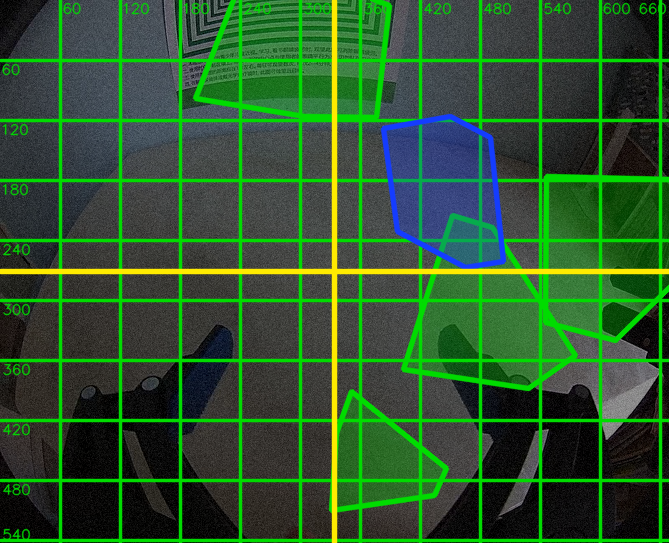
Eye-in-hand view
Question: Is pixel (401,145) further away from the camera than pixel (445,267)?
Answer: Yep

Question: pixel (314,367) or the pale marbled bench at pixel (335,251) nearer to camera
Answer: pixel (314,367)

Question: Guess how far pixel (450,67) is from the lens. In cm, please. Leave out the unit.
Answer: 37.8

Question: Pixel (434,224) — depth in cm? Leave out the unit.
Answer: 34.1

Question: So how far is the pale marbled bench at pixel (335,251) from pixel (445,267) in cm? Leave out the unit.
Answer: 13.7

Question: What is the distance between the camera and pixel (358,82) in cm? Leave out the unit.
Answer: 42.6

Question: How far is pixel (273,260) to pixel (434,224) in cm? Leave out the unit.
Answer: 22.1

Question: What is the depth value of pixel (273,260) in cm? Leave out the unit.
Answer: 29.1

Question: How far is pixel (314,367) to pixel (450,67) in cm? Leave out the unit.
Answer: 58.3

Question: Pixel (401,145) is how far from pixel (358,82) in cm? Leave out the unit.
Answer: 16.1

